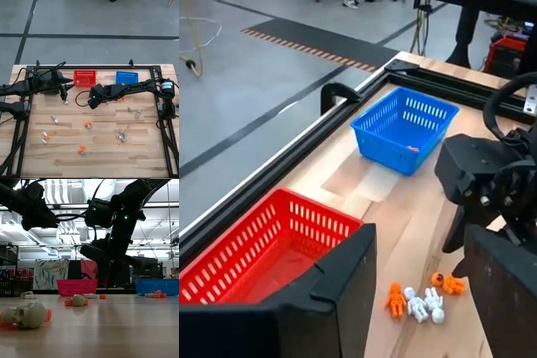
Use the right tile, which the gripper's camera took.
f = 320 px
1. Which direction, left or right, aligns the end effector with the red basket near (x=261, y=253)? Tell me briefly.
For the red basket near (x=261, y=253), it's left.
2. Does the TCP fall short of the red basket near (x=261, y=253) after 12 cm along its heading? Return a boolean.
true
